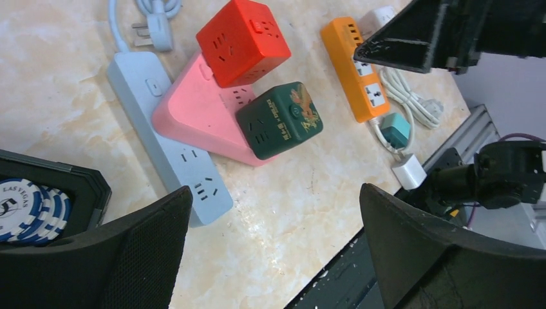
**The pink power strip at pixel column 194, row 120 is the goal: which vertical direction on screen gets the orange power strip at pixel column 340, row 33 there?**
Down.

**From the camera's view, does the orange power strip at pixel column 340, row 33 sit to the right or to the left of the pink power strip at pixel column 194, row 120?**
Right.

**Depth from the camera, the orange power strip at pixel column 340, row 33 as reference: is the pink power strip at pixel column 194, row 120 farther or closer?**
Closer.

